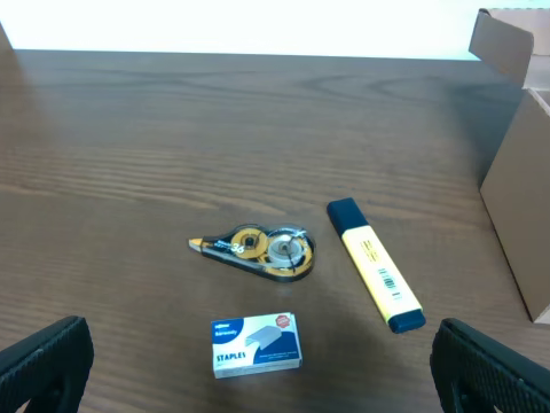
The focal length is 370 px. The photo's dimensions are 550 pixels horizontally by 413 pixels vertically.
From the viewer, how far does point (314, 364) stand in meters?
0.229

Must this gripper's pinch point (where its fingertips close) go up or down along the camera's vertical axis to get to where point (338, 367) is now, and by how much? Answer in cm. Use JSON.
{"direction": "down", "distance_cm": 6.4}

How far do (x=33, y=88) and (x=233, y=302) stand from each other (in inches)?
18.05

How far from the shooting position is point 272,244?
0.282 metres

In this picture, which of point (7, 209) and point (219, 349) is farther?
point (7, 209)

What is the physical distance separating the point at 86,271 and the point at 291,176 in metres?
0.198

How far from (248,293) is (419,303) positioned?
0.120m

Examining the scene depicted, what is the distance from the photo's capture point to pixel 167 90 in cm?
49.8

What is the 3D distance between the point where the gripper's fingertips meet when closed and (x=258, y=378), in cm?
14.5

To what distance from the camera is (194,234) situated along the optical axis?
307 mm

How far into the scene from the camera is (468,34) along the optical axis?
53.5 centimetres

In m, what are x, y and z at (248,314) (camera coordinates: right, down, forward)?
(-0.019, 0.074, 0.253)

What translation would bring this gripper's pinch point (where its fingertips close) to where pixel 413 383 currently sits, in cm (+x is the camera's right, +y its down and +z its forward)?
(8.6, 7.0, 12.6)

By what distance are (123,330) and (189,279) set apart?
5.7cm

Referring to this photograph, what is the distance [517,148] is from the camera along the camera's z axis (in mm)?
283

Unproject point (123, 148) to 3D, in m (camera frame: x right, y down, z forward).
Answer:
(-0.166, -0.063, 0.399)

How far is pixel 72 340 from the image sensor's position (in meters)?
0.085

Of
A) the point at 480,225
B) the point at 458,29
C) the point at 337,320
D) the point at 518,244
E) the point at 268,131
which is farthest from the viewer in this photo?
the point at 458,29

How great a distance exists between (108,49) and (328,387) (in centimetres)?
61.0

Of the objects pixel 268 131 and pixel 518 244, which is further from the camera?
pixel 268 131

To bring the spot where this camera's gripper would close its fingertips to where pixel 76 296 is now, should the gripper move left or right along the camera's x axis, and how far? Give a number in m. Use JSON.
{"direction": "left", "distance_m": 0.139}

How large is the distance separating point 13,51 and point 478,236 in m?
0.740

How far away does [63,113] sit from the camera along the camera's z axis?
456 mm

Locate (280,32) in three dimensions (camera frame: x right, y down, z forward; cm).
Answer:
(0.7, -26.0, 55.8)

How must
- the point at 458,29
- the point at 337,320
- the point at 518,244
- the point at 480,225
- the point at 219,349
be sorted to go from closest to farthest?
the point at 219,349, the point at 337,320, the point at 518,244, the point at 480,225, the point at 458,29

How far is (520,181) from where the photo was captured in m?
0.276

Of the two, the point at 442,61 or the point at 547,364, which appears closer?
the point at 547,364
